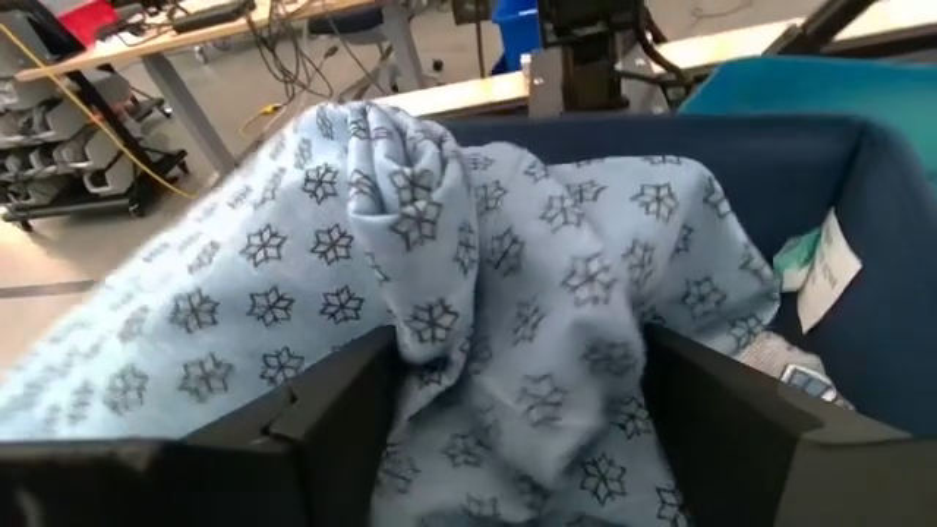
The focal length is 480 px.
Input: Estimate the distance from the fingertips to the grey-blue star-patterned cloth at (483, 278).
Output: 0.8 in.
